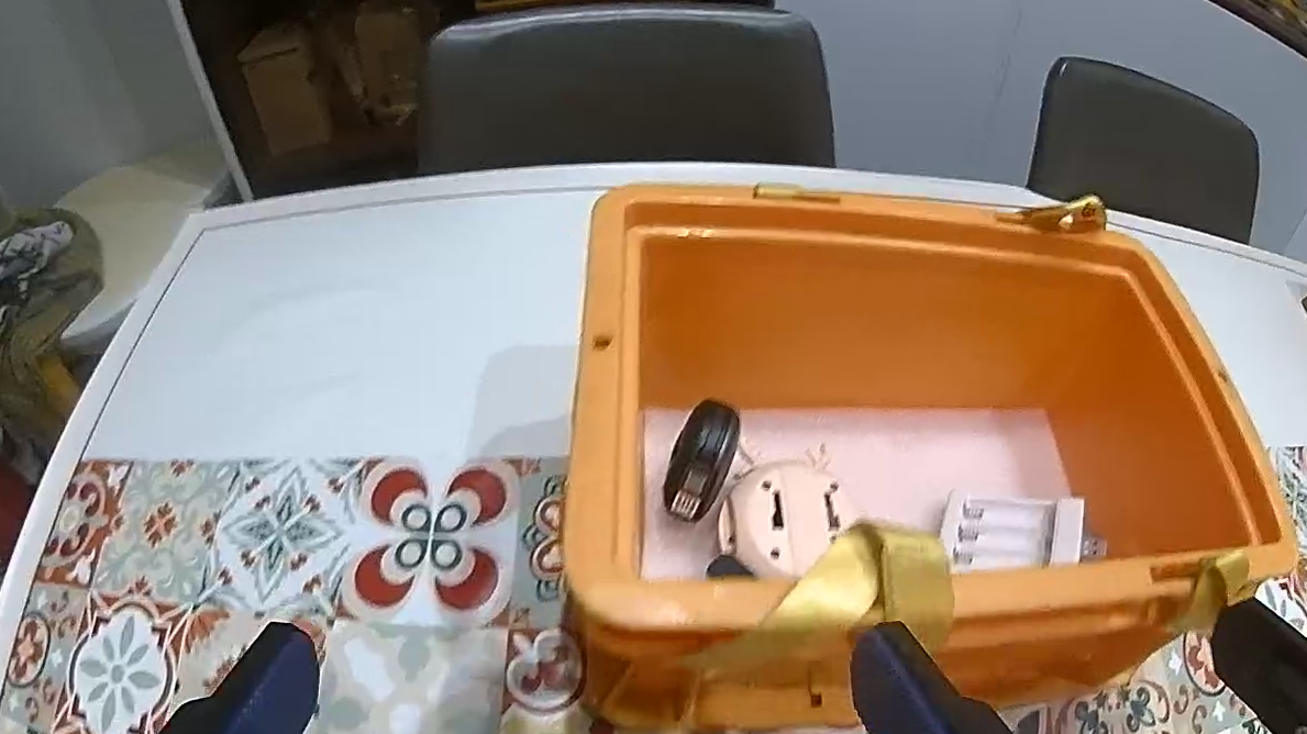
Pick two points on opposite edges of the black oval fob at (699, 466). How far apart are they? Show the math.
Actual size ≈ 5.7 cm
Opposite edges: (683, 521), (719, 401)
Size in pixels = sqrt((719 - 683)^2 + (521 - 401)^2) = 125 px
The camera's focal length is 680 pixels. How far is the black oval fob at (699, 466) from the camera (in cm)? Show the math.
Distance from the camera = focal length * actual size / size in pixels = 680 * 5.7 / 125 = 31.0 cm
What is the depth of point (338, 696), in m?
0.299
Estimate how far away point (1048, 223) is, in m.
0.255
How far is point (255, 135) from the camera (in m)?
0.983
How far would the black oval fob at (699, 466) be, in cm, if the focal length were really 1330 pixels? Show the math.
Distance from the camera = focal length * actual size / size in pixels = 1330 * 5.7 / 125 = 60.6 cm
